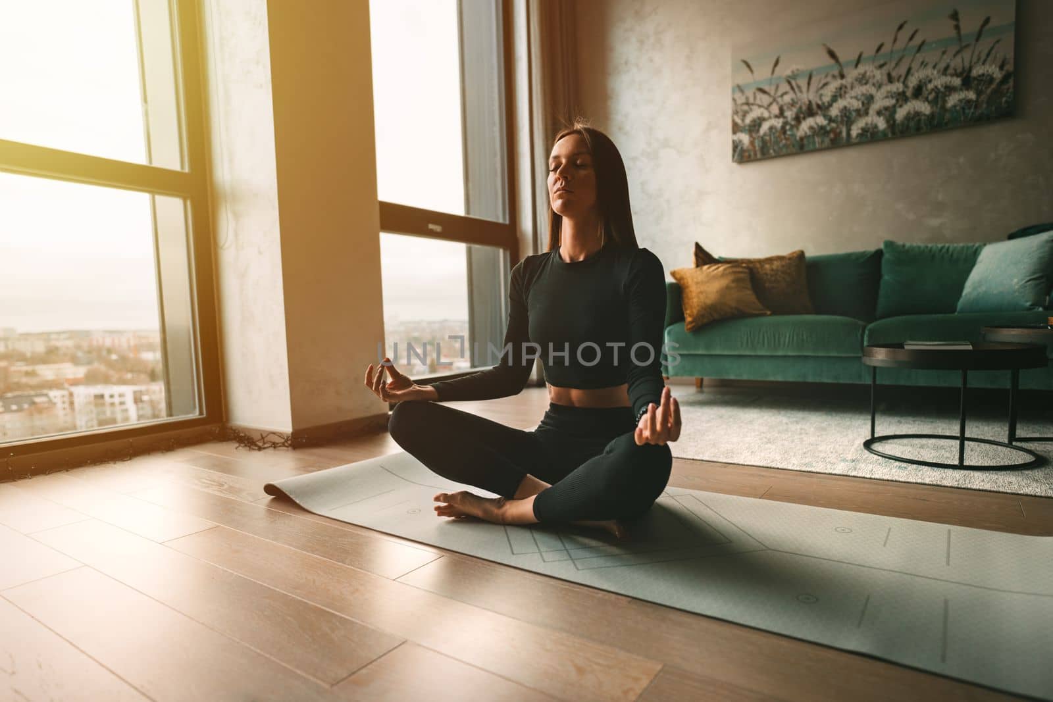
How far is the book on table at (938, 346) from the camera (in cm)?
193.3
